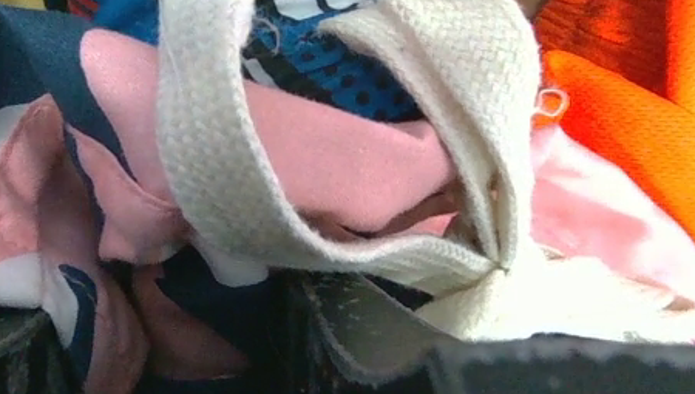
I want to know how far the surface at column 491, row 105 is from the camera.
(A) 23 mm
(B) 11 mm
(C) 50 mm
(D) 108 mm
D
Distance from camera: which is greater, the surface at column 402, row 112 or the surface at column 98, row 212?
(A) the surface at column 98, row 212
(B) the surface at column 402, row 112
B
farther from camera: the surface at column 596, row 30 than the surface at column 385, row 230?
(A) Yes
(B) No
A
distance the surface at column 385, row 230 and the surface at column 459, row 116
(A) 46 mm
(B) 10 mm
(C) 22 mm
C
